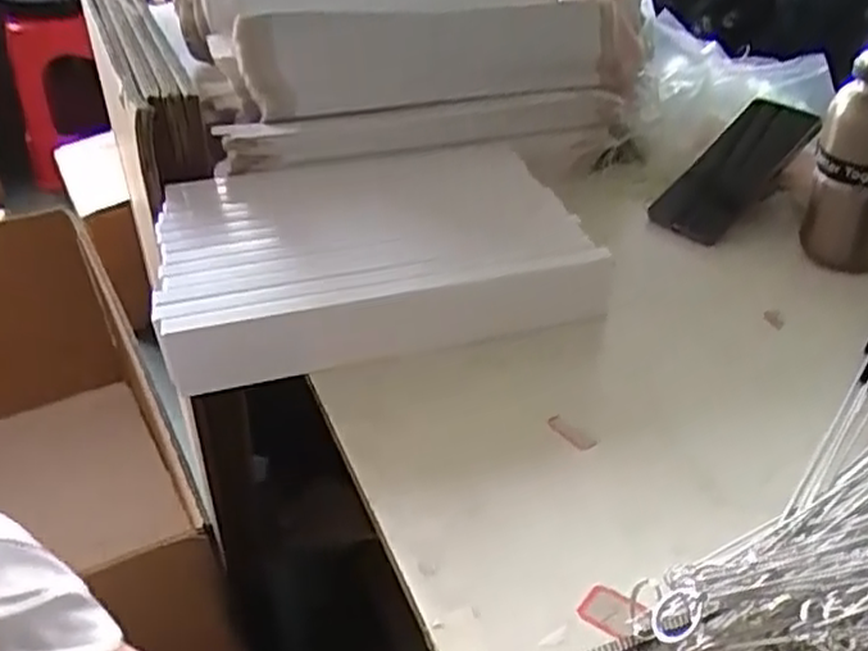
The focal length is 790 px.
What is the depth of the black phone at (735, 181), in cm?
68.0
